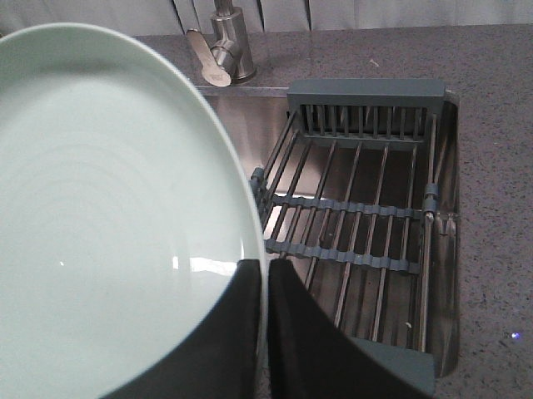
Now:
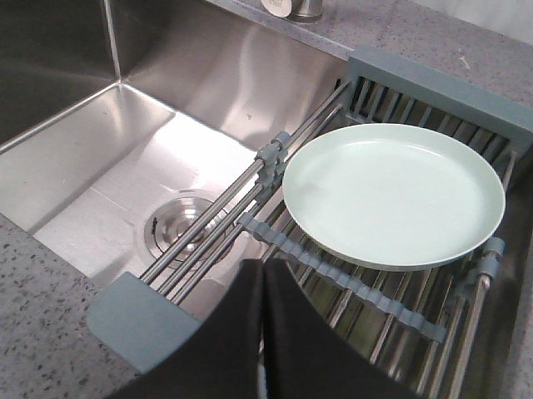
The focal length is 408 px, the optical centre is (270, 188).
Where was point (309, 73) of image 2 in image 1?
[264, 116]
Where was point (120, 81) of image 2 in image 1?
hidden
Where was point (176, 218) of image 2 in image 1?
hidden
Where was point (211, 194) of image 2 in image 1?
[228, 237]
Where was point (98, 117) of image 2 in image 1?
hidden
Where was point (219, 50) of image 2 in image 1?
hidden
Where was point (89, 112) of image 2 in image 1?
hidden
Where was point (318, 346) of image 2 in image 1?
on the gripper
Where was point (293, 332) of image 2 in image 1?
on the gripper
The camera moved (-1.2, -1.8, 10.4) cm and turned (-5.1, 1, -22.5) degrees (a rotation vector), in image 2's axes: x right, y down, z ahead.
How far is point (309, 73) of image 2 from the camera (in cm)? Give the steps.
In image 1: (264, 116)
Lens distortion: small
Corrected for the turn = (264, 116) rotated by (5.1, -1, 22.5) degrees = (293, 81)
Shift in x = 293 - 309 = -16 px
Pixels from centre = 293 - 270 = 23 px
Depth = (focal length · move right - pixels from centre · move ahead) / shift = (408 · (-1.2) - 23 · 10.4) / (-16) = (-489.6 - 239.2) / (-16) = -728.8 / (-16) = 45.5 cm
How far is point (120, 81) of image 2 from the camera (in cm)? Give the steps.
In image 1: hidden, so can't triangulate
Estimated depth ≈ 64.1 cm
